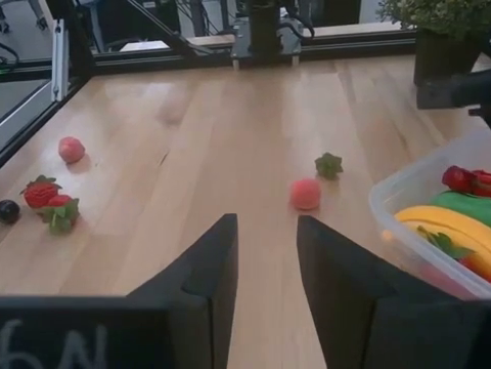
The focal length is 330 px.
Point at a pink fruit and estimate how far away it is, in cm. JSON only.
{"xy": [71, 148], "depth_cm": 42.8}
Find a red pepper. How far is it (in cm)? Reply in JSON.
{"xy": [476, 182], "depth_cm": 28.1}
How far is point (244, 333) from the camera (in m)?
0.236
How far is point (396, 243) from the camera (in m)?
0.274
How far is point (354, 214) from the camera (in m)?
0.311
